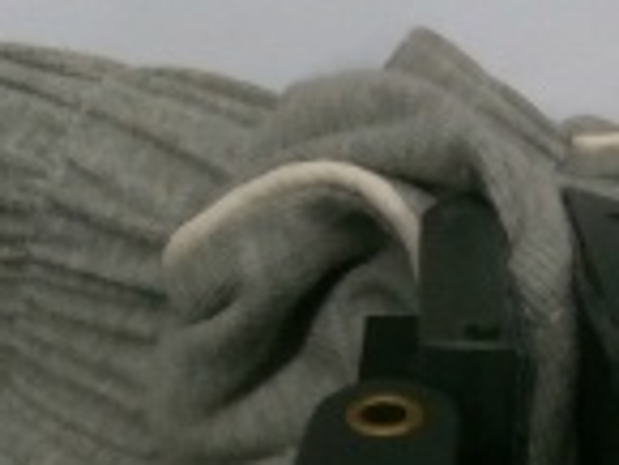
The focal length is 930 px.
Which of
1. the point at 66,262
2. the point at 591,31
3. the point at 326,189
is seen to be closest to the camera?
the point at 326,189

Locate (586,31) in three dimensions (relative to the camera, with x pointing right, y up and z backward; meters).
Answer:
(0.073, 0.053, -0.234)

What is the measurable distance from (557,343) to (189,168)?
0.289 feet

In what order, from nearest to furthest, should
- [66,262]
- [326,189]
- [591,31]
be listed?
[326,189]
[66,262]
[591,31]

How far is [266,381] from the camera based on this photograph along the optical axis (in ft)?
0.509

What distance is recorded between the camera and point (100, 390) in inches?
6.72

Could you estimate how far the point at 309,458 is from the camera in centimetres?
6.8

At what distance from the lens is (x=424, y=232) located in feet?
0.323

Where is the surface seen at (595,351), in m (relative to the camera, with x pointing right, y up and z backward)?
(0.027, -0.011, -0.083)

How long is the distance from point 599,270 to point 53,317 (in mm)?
111

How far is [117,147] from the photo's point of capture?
164 millimetres

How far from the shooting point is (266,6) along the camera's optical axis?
238 mm

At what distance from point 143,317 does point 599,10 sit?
0.148 metres

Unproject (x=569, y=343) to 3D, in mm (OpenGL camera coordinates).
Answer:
(26, -11, -89)

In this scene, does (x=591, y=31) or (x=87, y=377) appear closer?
(x=87, y=377)

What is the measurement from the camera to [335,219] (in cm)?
13.2

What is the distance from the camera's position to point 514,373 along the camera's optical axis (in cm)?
7.8

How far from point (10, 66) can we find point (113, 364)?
57 mm

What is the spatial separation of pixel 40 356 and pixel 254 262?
0.188 ft

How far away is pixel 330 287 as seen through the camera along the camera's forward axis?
0.469 ft
